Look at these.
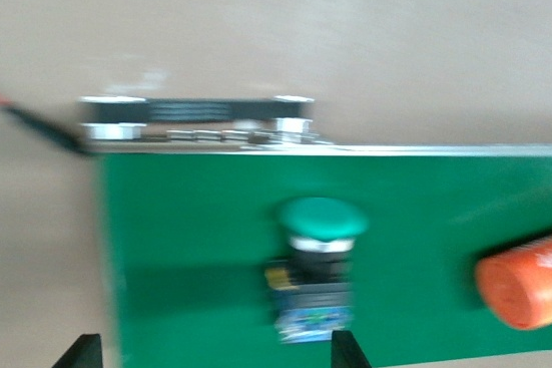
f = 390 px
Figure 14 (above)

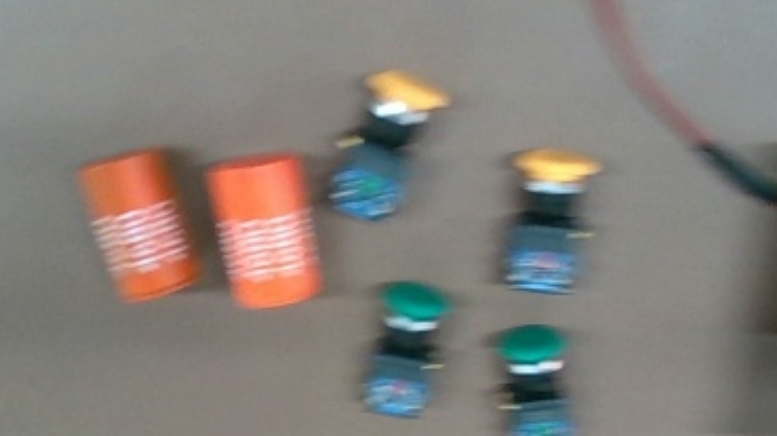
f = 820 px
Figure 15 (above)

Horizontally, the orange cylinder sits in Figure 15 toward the left.
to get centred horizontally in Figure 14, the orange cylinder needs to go left.
